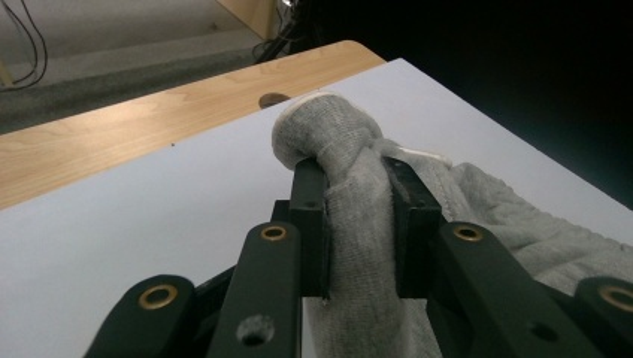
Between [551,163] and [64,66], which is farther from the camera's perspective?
[64,66]

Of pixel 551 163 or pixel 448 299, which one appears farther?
pixel 551 163

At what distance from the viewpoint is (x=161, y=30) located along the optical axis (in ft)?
5.451

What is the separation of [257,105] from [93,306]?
275mm

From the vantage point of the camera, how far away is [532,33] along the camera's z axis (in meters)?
0.765

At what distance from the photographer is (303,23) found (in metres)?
1.436

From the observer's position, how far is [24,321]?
0.636ft

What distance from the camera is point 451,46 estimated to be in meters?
0.963

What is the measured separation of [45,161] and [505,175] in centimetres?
48.6

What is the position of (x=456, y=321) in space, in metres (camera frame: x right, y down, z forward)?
(0.029, 0.029, 0.067)

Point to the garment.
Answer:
[523,246]

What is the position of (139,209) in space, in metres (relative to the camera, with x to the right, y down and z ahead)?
(-0.141, 0.024, 0.257)

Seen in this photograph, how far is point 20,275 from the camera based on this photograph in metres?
0.208

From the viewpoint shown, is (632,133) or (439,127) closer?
(439,127)

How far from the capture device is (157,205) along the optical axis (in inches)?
10.38

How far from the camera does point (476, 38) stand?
2.908 feet

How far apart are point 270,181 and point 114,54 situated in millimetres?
1549

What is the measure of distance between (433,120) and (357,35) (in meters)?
1.035
